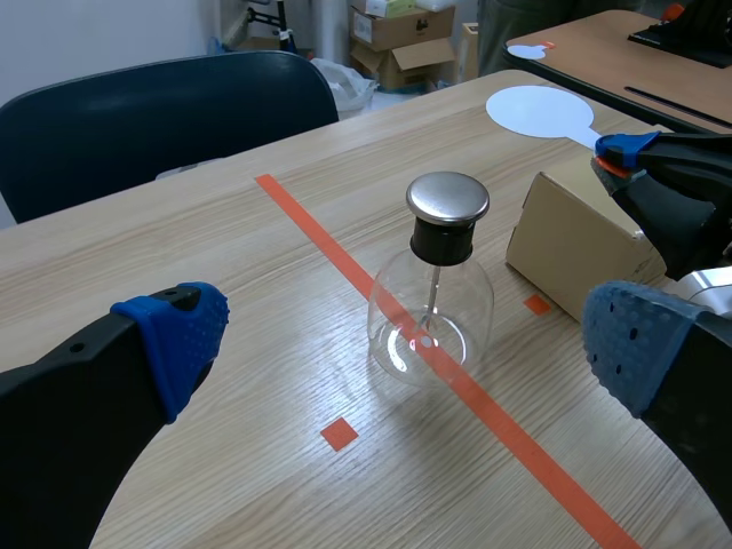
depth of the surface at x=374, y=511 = 0.28 m
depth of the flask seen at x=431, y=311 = 0.30 m
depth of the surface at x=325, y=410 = 0.33 m
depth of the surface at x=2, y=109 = 0.49 m
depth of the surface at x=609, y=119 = 0.65 m
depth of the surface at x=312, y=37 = 2.40 m
